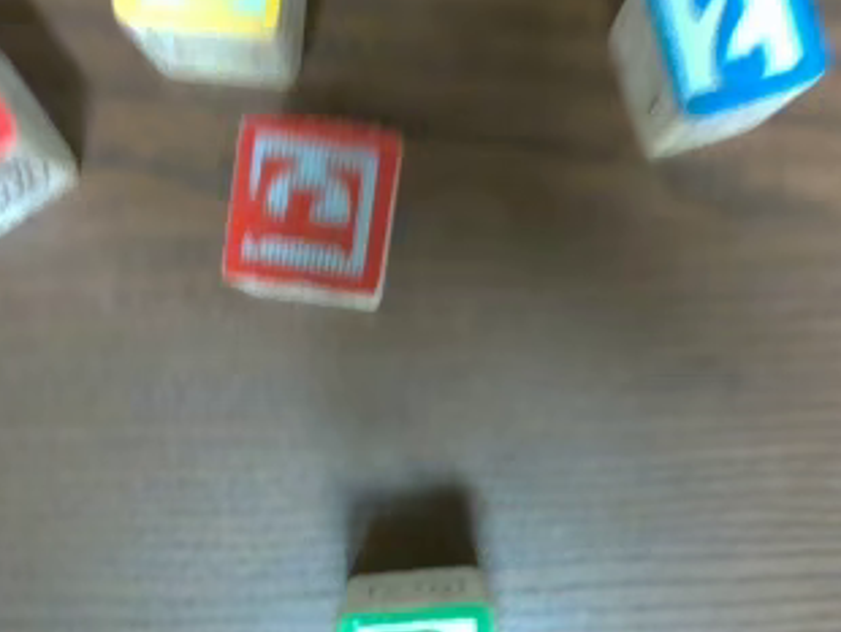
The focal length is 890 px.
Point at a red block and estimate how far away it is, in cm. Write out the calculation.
Location: (318, 166)
Edge pixels: (301, 298), (323, 120)
Size in the image = √((323 - 301)² + (298 - 120)²) = 179 px
Physical size ≈ 3.2 cm
Depth = focal length · physical size / size in the image = 890 · 3.2 / 179 = 15.9 cm
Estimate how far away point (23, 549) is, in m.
0.188
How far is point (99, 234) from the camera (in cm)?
18.5
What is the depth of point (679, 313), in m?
0.197
